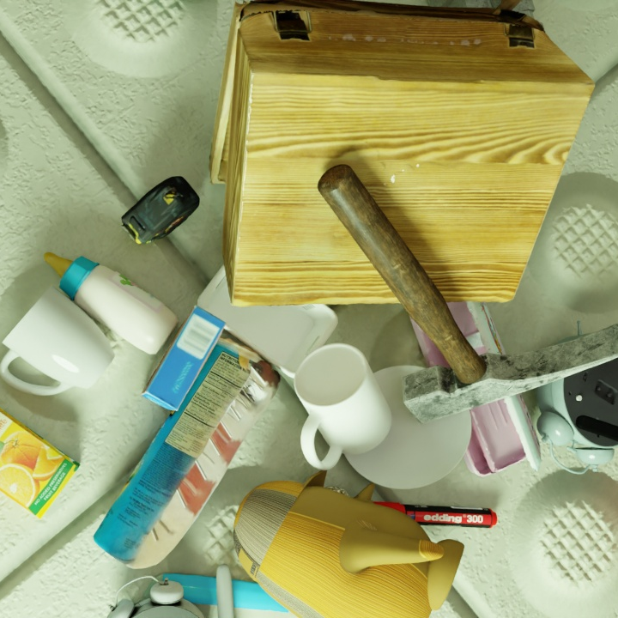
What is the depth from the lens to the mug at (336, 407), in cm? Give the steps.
Edges: (314, 351), (361, 453)
Real size parallel to the image plane ≈ 11.0 cm
Size in the image = √((361 − 314)² + (453 − 351)²) = 112 px
Focal length ≈ 790 px
Depth = focal length × real size / size in the image = 790 × 11.0 / 112 = 77.6 cm
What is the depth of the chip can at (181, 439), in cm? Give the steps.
Edges: (255, 353), (121, 562)
Real size parallel to the image plane ≈ 24.1 cm
Size in the image = √((255 − 121)² + (562 − 353)²) = 248 px
Depth = focal length × real size / size in the image = 790 × 24.1 / 248 = 76.8 cm
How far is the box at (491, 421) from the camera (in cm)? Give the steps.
Edges: (448, 303), (513, 465)
Real size parallel to the image plane ≈ 18.1 cm
Size in the image = √((513 − 448)² + (465 − 303)²) = 175 px
Depth = focal length × real size / size in the image = 790 × 18.1 / 175 = 81.7 cm
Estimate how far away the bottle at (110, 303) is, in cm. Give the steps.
Edges: (44, 254), (168, 337)
Real size parallel to the image plane ≈ 14.8 cm
Size in the image = √((168 − 44)² + (337 − 254)²) = 149 px
Depth = focal length × real size / size in the image = 790 × 14.8 / 149 = 78.5 cm
